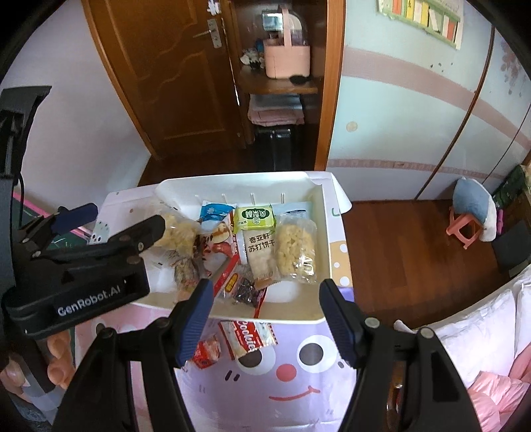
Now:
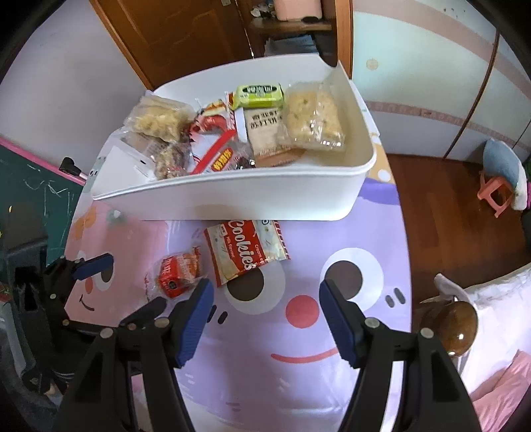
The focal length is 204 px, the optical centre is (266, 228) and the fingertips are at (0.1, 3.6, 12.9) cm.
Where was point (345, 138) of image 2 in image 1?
[317, 266]
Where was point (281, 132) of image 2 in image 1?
[272, 262]
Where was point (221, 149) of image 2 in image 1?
[230, 275]
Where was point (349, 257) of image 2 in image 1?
[315, 340]
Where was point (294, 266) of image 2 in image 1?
[281, 348]
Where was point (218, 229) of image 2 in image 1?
[230, 325]
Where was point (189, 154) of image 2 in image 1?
[202, 268]
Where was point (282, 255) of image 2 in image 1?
[273, 342]
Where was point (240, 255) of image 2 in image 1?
[247, 343]
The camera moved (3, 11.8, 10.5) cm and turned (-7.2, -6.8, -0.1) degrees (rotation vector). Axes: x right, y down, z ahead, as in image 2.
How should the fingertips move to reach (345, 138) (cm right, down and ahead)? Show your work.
Same point in image 1: (317, 266)
Lens distortion: too large to triangulate
Estimated depth ≈ 18.2 cm
Right of the camera ≈ 8.1 cm
Down from the camera ≈ -9.2 cm
Offset = (right, down, depth) - fingertips = (8.1, -9.2, 18.2) - (0.1, 3.6, 12.9) = (8.0, -12.8, 5.3) cm
Between the fingers? no
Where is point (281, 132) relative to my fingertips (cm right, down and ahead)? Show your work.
Same point in image 1: (272, 262)
Lens distortion: too large to triangulate
Estimated depth ≈ 20.2 cm
Right of the camera ≈ 1.6 cm
Down from the camera ≈ -10.3 cm
Offset = (right, down, depth) - fingertips = (1.6, -10.3, 20.2) - (0.1, 3.6, 12.9) = (1.5, -13.9, 7.3) cm
Between the fingers? no
